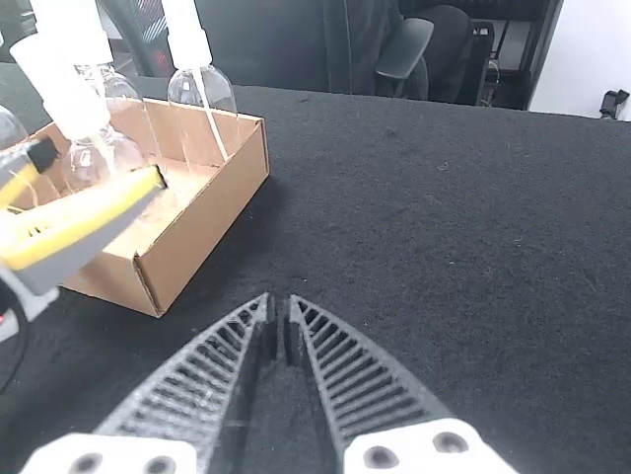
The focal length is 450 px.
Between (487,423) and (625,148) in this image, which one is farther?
(625,148)

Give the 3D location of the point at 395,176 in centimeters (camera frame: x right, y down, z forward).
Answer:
(6.4, -4.2, 32.8)

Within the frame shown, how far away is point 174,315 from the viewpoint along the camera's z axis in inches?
10.11

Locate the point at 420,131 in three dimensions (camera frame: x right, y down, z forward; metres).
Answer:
(0.092, -0.083, 0.367)

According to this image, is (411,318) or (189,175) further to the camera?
(189,175)

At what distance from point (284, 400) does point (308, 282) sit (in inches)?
2.75

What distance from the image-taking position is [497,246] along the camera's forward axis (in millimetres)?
276

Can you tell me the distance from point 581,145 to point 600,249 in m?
0.109

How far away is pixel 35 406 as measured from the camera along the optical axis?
226mm

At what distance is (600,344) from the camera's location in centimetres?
22.7

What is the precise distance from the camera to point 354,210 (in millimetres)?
306

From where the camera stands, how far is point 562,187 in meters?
0.310

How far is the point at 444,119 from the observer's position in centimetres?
37.8

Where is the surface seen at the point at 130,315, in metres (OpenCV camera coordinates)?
(-0.102, 0.047, 0.259)

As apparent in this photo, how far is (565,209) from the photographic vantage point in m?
0.295

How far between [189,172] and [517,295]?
24.4 cm

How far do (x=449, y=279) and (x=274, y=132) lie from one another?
196 millimetres

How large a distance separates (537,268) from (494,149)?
11.8 cm

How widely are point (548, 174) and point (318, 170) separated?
0.164m

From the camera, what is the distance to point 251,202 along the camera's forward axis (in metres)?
0.318
